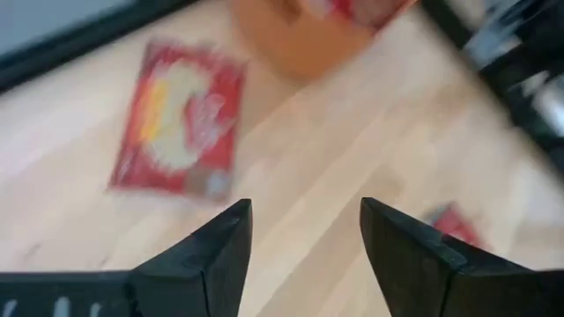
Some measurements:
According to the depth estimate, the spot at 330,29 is 0.254 metres from the camera.
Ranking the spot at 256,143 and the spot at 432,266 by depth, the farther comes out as the spot at 256,143.
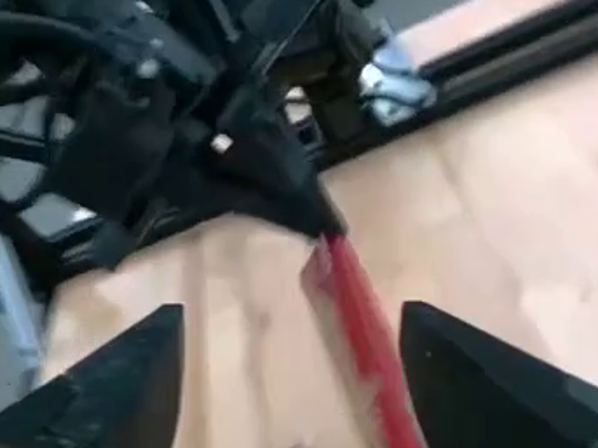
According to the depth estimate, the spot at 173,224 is 0.576 metres from the camera.
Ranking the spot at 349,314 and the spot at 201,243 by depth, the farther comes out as the spot at 201,243.
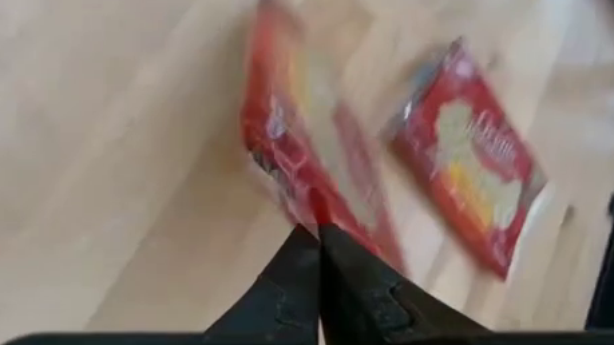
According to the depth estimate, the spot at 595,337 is 0.037 metres from the camera.
